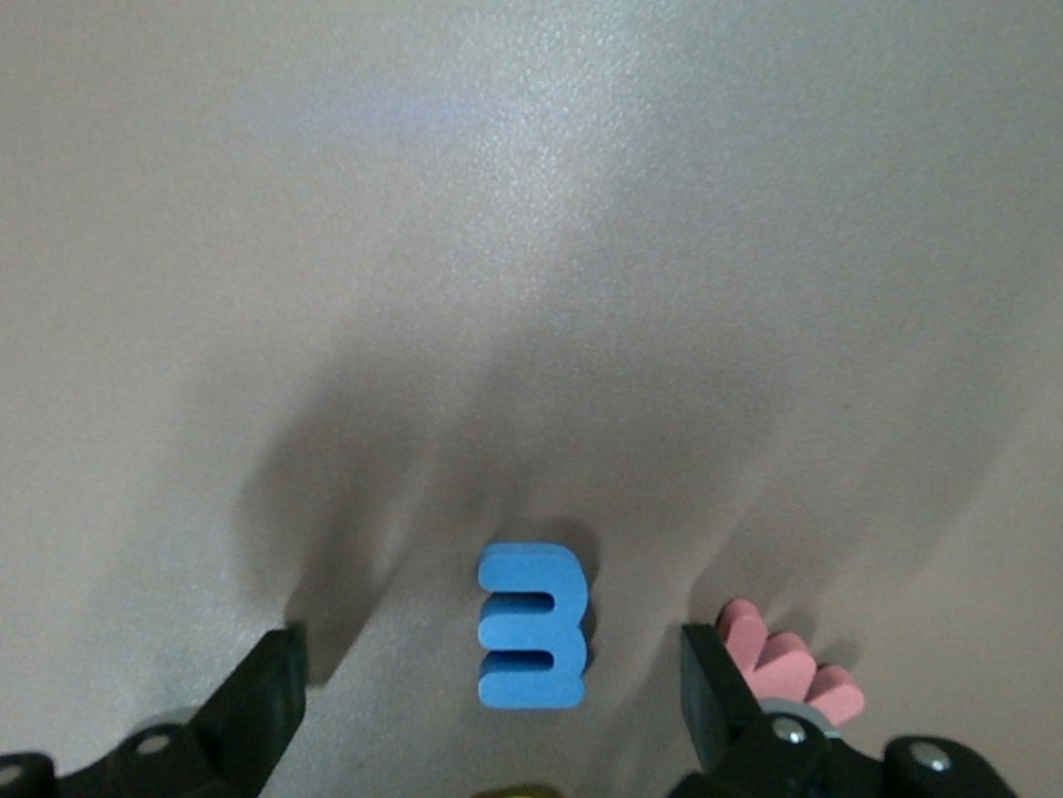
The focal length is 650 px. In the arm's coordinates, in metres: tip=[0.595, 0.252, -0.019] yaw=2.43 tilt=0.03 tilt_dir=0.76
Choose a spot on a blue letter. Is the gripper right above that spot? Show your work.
Blue letter: pixel (535, 627)
Where the gripper would land: (492, 635)
Offset right in the picture ≈ 0.012 m
Offset up in the picture ≈ 0.013 m
Picture right, in the arm's axes = (cos(yaw), sin(yaw)) = (cos(2.43), sin(2.43)) = (-0.757, 0.653)
Picture up, in the arm's axes = (-sin(yaw), cos(yaw)) = (-0.653, -0.757)
Move = offset right × picture right + offset up × picture up = 0.012 × (-0.757, 0.653) + 0.013 × (-0.653, -0.757) = (-0.018, -0.002) m
New position = tip + move = (0.595, 0.252) + (-0.018, -0.002) = (0.577, 0.250) m
Length of the move = √((-0.018)² + (-0.002)²) = 0.018 m
Lined up (within 0.02 m)? 0.018 < 0.02, so yes
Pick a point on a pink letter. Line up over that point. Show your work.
Pink letter: pixel (781, 664)
Where the gripper would land: (492, 635)
Offset right in the picture ≈ 0.066 m
Offset up in the picture ≈ 0.003 m
Picture right, in the arm's axes = (cos(yaw), sin(yaw)) = (cos(2.43), sin(2.43)) = (-0.757, 0.653)
Picture up, in the arm's axes = (-sin(yaw), cos(yaw)) = (-0.653, -0.757)
Move = offset right × picture right + offset up × picture up = 0.066 × (-0.757, 0.653) + 0.003 × (-0.653, -0.757) = (-0.052, 0.041) m
New position = tip + move = (0.595, 0.252) + (-0.052, 0.041) = (0.543, 0.293) m
Length of the move = √((-0.052)² + 0.041²) = 0.066 m
Lined up before moving (within 0.02 m)? 0.066 ≥ 0.02, so no
